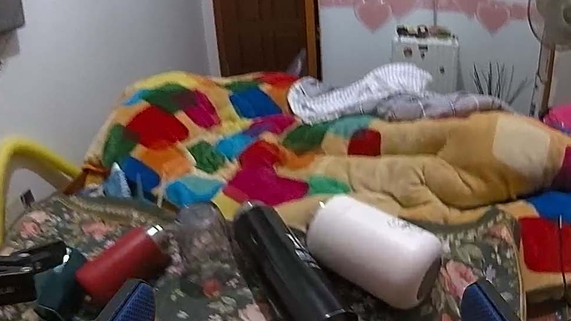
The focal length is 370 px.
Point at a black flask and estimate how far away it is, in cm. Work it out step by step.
Position in the image: (293, 271)
Edge pixels: (265, 296), (315, 260)
Size in the image = √((315 − 265)² + (296 − 260)²) = 62 px
Physical size ≈ 6.3 cm
Distance from the camera = focal length × physical size / size in the image = 370 × 6.3 / 62 = 37.6 cm
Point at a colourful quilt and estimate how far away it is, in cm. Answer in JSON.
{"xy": [316, 152], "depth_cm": 88.5}
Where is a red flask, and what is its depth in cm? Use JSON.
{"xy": [120, 264], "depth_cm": 39.6}
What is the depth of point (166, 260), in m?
0.462
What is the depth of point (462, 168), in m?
0.689
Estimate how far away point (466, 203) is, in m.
0.660
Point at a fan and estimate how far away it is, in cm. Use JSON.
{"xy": [561, 9], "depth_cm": 127.6}
